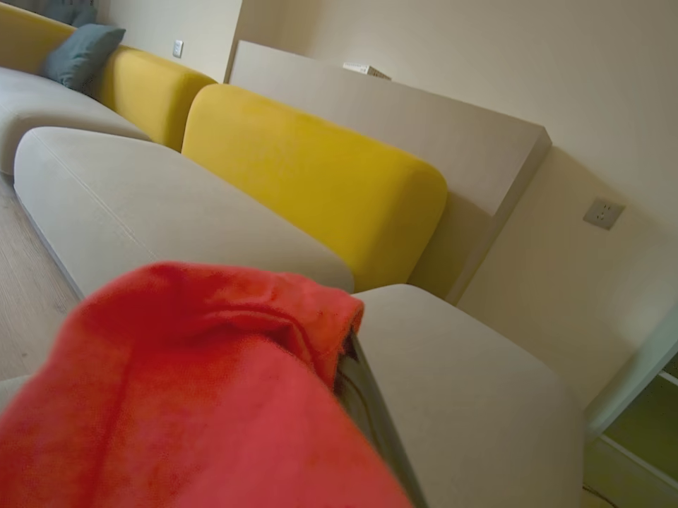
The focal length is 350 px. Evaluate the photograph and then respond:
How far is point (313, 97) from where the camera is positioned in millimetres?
1478

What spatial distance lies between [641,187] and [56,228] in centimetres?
173.4

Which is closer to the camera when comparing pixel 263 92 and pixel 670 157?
pixel 670 157

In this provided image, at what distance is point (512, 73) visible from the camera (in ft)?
4.465

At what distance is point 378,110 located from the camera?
4.320 ft

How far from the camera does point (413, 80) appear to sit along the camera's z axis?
1.606m

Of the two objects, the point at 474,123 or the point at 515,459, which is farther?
the point at 474,123

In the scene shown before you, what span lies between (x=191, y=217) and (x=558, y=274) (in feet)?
3.983

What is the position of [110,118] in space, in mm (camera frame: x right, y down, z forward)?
(-989, -587, 1423)

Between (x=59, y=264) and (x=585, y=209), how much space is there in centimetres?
168.1

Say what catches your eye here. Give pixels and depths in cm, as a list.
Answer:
- blue-grey fabric pillow (79, 53): 175.3 cm
- white wall socket (603, 214): 118.9 cm

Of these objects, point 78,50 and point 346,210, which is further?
point 78,50

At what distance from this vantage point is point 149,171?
1.028 metres

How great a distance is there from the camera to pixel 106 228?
0.725 meters

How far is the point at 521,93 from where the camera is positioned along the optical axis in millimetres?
1345

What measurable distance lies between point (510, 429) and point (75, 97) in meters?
2.091

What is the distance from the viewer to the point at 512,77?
1.361 meters

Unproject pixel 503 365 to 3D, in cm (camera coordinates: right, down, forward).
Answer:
(33.0, 22.6, 72.2)
